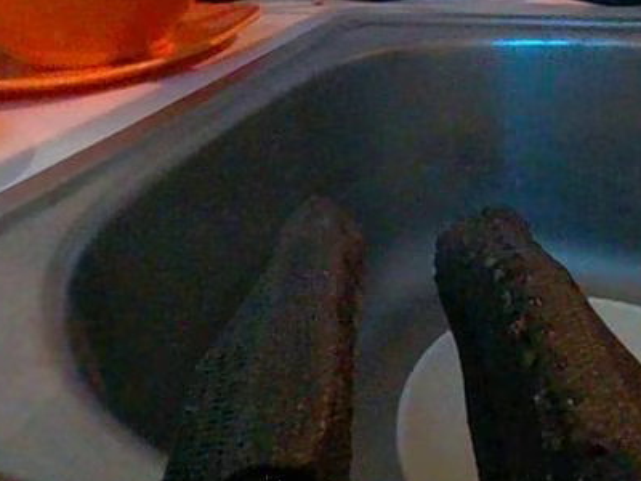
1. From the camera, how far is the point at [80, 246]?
8.3 in
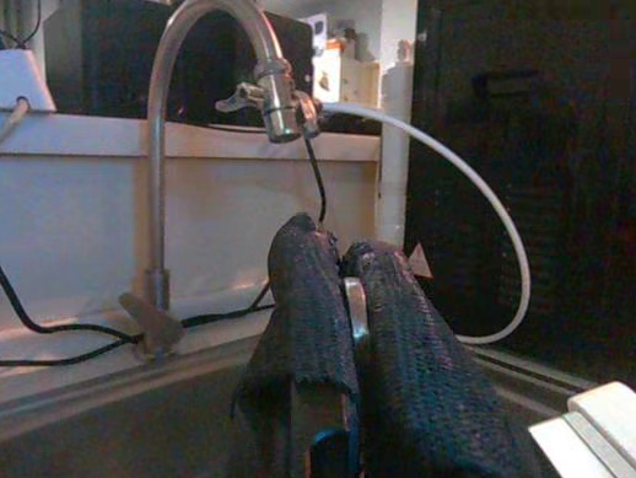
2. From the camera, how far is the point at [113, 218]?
19.3 in
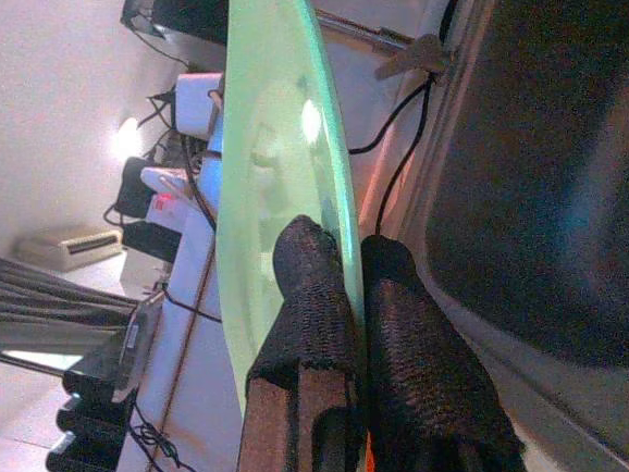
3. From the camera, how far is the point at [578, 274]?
16.2 in
